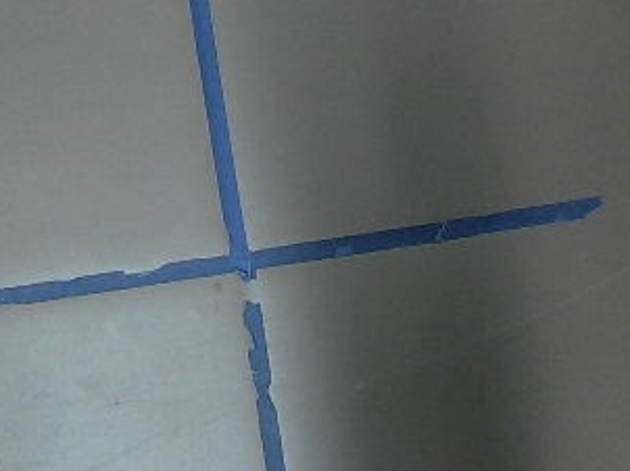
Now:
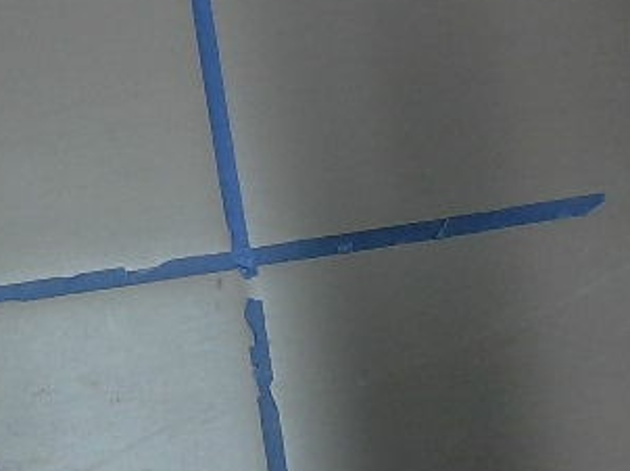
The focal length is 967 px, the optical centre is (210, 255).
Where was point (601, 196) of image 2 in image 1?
[599, 199]
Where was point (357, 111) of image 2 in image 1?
[356, 114]
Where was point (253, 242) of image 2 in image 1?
[252, 245]
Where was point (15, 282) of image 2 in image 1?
[14, 285]
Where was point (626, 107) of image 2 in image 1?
[624, 110]
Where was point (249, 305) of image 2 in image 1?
[247, 308]
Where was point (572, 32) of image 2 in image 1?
[569, 36]
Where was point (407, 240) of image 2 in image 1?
[406, 243]
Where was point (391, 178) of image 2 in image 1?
[389, 181]
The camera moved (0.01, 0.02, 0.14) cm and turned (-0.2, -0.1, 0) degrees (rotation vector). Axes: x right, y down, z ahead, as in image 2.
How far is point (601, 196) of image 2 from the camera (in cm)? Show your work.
Same point in image 1: (599, 199)
Lens distortion: small
With the camera's turn undone = (599, 199) rotated by (0.2, 0.1, 0) degrees = (601, 196)
Shift in x = 601 - 601 = 0 px, too small to triangulate
Estimated depth: about 49.3 cm
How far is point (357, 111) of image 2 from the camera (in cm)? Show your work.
Same point in image 1: (356, 114)
Lens distortion: small
With the camera's turn undone = (356, 114) rotated by (0.2, 0.1, 0) degrees = (358, 111)
Shift in x = 358 - 357 = 1 px, too small to triangulate
Estimated depth: about 49.8 cm
